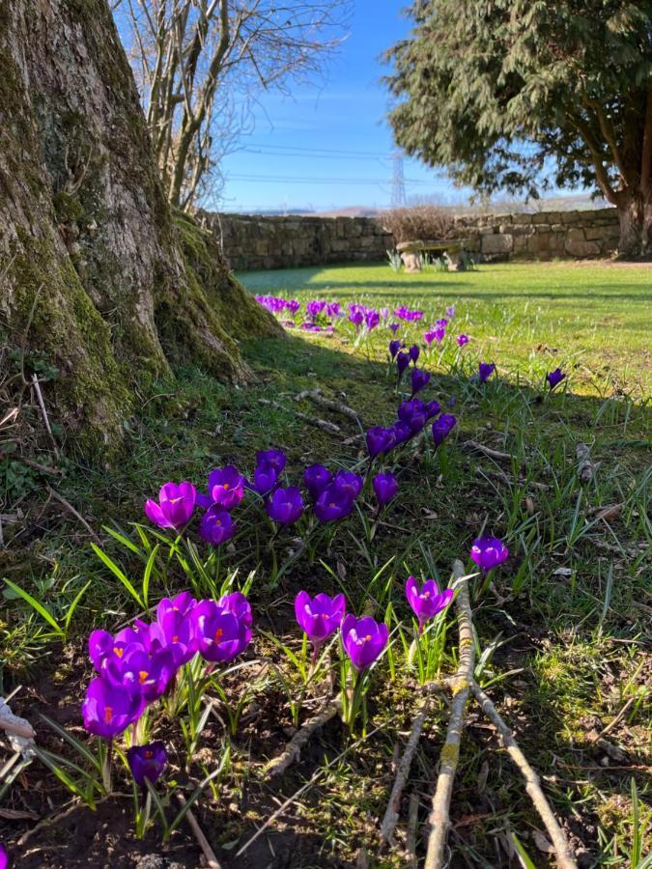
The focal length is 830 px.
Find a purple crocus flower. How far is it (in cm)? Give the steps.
Position in the image: (143, 670)
Endpoints: (105, 674), (176, 667)
Span in pixels = √((176 − 105)² + (674 − 667)²) = 71 px
Physical span ≈ 4.9 cm
Distance = focal length × physical span ÷ span in pixels = 830 × 4.9 ÷ 71 = 57.3 cm
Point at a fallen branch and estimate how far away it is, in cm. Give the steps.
Position in the image: (402, 774)
Endpoints: (382, 840), (427, 697)
Span in pixels = √((427 − 382)² + (840 − 697)²) = 150 px
Physical span ≈ 10.9 cm
Distance = focal length × physical span ÷ span in pixels = 830 × 10.9 ÷ 150 = 60.3 cm
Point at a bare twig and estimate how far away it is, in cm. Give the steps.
Position in the image: (311, 783)
Endpoints: (236, 854), (396, 715)
Span in pixels = √((396 − 236)² + (854 − 715)²) = 212 px
Physical span ≈ 15.3 cm
Distance = focal length × physical span ÷ span in pixels = 830 × 15.3 ÷ 212 = 59.9 cm
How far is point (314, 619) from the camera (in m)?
0.646
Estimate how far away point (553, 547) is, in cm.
89.1
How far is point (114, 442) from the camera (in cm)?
90.9
